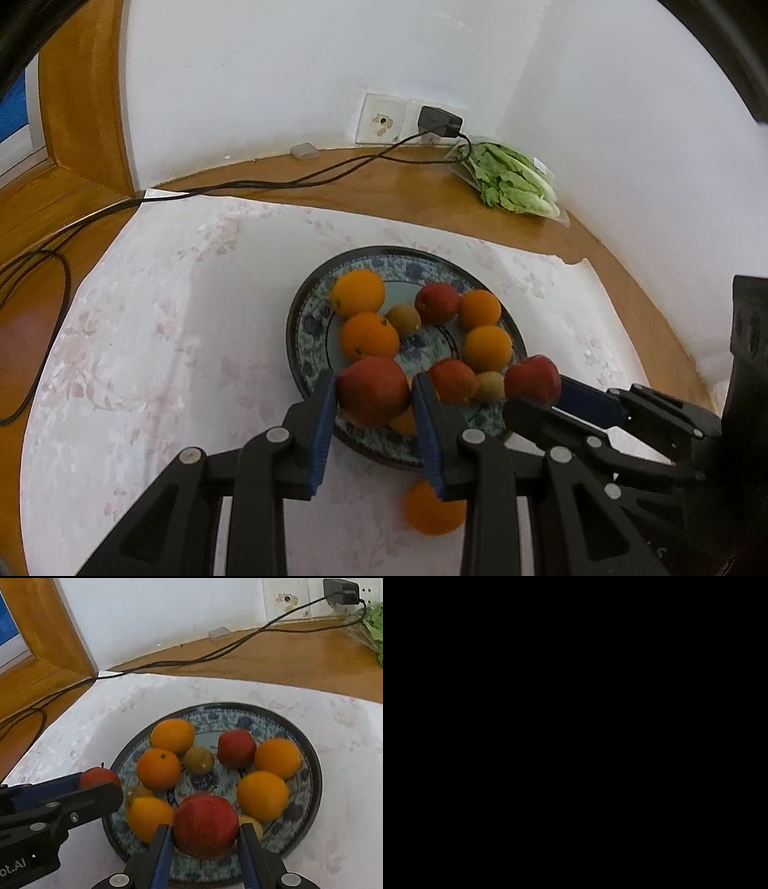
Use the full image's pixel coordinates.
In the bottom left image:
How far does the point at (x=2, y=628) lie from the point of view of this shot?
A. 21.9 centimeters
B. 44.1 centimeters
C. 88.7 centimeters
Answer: B.
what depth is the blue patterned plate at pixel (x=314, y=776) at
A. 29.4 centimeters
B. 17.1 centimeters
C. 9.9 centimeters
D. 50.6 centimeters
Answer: B.
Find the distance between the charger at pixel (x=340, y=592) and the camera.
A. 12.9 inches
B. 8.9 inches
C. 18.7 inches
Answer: A.
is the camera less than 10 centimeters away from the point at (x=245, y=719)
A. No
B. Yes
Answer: A.
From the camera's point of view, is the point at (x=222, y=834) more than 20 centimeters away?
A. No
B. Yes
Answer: A.
